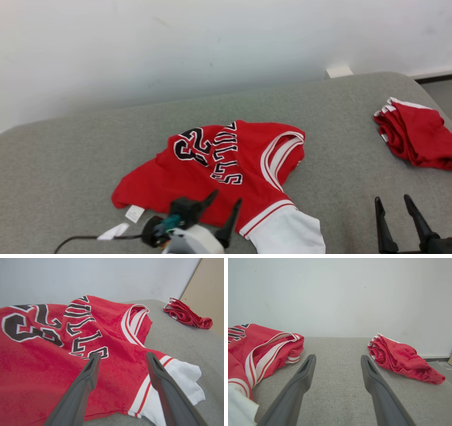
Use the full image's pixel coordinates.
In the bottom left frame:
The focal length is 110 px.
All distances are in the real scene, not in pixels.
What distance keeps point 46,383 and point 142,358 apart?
13.3cm

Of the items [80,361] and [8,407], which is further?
[80,361]

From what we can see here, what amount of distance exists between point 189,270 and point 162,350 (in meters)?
1.182

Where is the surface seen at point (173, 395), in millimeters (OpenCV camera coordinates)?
(34, 30, 61)

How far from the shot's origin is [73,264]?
49.8 cm

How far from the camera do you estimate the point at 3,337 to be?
14.0cm

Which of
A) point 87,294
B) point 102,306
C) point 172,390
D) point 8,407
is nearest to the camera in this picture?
point 172,390

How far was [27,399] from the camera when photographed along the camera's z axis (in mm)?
122

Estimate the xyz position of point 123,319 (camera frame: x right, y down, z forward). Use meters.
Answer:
(0.022, -0.044, 0.225)

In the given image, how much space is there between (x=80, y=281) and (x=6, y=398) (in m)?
0.568

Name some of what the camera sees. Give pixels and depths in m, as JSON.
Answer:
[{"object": "garment", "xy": [41, 356], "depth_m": 0.153}]

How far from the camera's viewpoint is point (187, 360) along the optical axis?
0.814ft

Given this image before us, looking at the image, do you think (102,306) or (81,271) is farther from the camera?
(81,271)

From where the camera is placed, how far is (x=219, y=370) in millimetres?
252

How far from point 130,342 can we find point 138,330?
4.7cm

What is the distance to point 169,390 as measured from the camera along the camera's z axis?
0.064 metres

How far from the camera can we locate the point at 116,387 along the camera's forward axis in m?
0.153

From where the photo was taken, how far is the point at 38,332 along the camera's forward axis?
166mm
